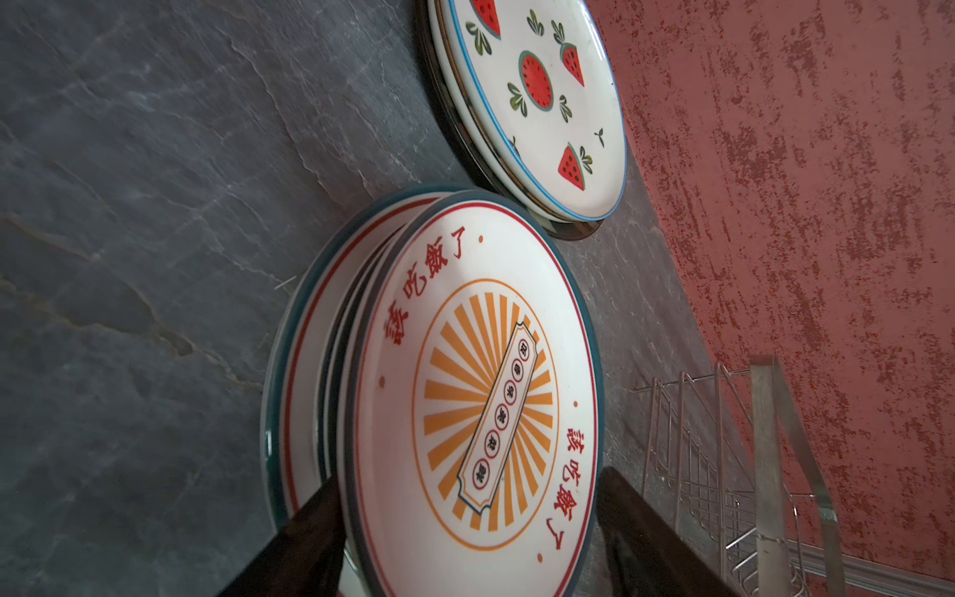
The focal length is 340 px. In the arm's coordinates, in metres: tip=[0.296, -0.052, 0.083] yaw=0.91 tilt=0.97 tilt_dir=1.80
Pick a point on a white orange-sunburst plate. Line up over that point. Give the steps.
White orange-sunburst plate: pixel (472, 291)
Where the gripper would land: (410, 470)
Gap right in the picture ≈ 0.035 m
Gap up in the picture ≈ 0.066 m
Picture right, in the arm's axes = (cos(yaw), sin(yaw)) = (cos(0.91), sin(0.91)) = (0.614, 0.790)
Picture up, in the arm's axes = (-sin(yaw), cos(yaw)) = (-0.790, 0.614)
Move = gap right × picture right + gap up × picture up = 0.035 × (0.614, 0.790) + 0.066 × (-0.790, 0.614) = (-0.031, 0.068) m
New position = tip + move = (0.296, -0.052) + (-0.031, 0.068) = (0.265, 0.016) m
Length of the move = √((-0.031)² + 0.068²) = 0.075 m
Lined up to begin with (within 0.02 m)? 0.075 ≥ 0.02, so no
